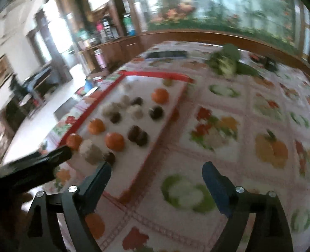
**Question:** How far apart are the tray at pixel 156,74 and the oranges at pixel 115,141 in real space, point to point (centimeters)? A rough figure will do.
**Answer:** Approximately 21 centimeters.

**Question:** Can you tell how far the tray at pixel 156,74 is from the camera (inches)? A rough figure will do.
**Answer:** Looks like 13 inches.

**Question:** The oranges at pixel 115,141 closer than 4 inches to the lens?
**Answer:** no

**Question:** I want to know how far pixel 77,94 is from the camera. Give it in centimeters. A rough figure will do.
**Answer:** Around 194 centimeters.

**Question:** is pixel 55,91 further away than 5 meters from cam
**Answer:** no

